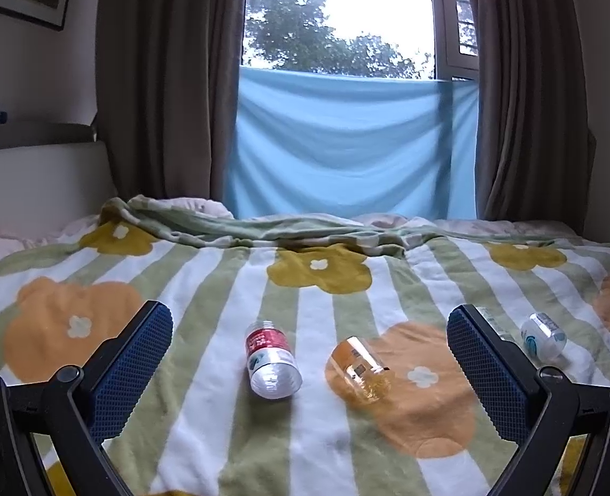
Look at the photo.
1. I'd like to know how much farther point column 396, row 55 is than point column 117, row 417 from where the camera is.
About 114.3 cm
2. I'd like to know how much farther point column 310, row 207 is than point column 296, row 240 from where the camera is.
About 43.9 cm
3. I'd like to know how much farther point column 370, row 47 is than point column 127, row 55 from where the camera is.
About 23.5 cm
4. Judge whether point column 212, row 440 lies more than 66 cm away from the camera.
No
